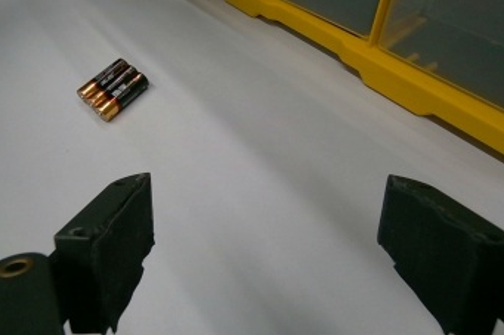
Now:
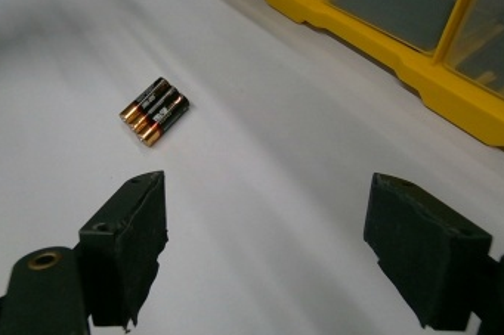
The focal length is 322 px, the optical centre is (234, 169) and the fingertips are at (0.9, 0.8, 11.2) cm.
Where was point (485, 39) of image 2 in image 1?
[411, 27]
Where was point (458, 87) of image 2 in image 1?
[393, 65]
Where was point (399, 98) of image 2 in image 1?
[343, 79]
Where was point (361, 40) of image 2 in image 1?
[308, 28]
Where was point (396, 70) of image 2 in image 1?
[339, 53]
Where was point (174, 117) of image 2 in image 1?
[133, 93]
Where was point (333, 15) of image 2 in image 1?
[283, 7]
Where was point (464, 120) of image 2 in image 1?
[398, 94]
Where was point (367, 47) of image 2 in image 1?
[313, 35]
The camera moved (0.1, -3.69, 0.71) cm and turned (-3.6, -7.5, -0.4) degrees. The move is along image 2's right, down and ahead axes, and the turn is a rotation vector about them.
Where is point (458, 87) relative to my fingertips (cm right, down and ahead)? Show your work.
In image 1: (393, 65)
Lens distortion: small
Corrected for the turn = (393, 65) rotated by (3.6, 7.5, 0.4) degrees = (455, 34)
Disparity in y = 34 − 87 = -53 px
Pixels from centre = 34 − 169 = -135 px
Depth = (focal length × move down − pixels from centre × move ahead) / disparity = (322 × (-3.69) − (-135) × 0.71) / (-53) = (-1188.18 − (-95.85)) / (-53) = -1092.33 / (-53) = 20.6 cm
Right of the camera ≈ 14.6 cm
Down from the camera ≈ -5.3 cm
From the fingertips = (right, down, depth) − fingertips = (14.6, -5.3, 20.6) − (0.9, 0.8, 11.2) = (13.7, -6.1, 9.4) cm
Between the fingers? no
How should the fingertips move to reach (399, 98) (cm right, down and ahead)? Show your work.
In image 1: (343, 79)
Lens distortion: small
Corrected for the turn = (343, 79) rotated by (3.6, 7.5, 0.4) degrees = (396, 52)
Disparity in y = 52 − 98 = -46 px
Pixels from centre = 52 − 169 = -117 px
Depth = (focal length × move down − pixels from centre × move ahead) / disparity = (322 × (-3.69) − (-117) × 0.71) / (-46) = (-1188.18 − (-83.07)) / (-46) = -1105.11 / (-46) = 24.0 cm
Right of the camera ≈ 12.4 cm
Down from the camera ≈ -5.4 cm
From the fingertips = (right, down, depth) − fingertips = (12.4, -5.4, 24.0) − (0.9, 0.8, 11.2) = (11.5, -6.2, 12.8) cm
Between the fingers? no
